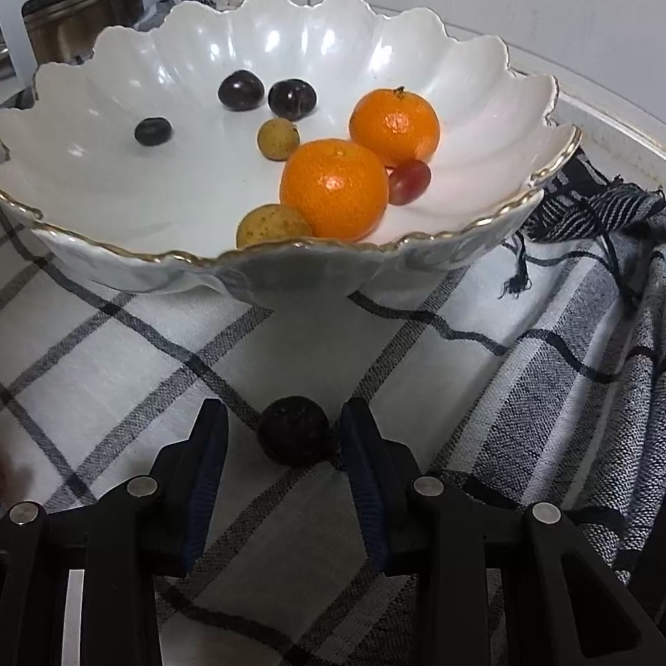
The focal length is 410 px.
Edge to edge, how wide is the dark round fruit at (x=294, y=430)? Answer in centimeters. Maybe 2.2cm.
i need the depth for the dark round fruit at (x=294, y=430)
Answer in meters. That's 0.119m.
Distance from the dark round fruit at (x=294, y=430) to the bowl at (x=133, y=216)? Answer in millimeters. They're about 127mm apart.
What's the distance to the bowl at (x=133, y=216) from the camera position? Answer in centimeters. That's 18.3cm.
